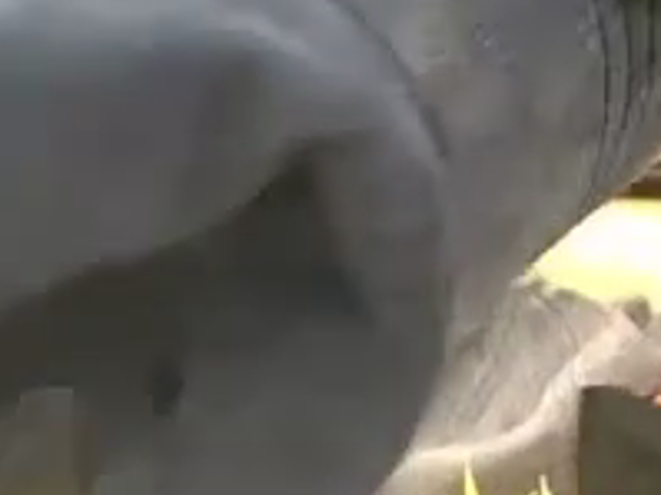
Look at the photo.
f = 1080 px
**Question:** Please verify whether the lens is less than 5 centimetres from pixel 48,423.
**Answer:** No.

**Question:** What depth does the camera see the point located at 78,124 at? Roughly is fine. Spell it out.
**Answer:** Twelve centimetres.

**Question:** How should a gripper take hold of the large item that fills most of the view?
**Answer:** Gently, by a fold or edge.

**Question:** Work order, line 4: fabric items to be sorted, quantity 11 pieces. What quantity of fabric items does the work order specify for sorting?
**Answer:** 11 pieces

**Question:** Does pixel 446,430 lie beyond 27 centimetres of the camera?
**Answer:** Yes.

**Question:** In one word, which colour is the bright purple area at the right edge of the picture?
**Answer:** Yellow

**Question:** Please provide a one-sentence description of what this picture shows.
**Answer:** A blurry close-up shows a large, smooth grey item that appears to be soft and folded, with a lighter wrinkled item and a bright yellow area to its right.

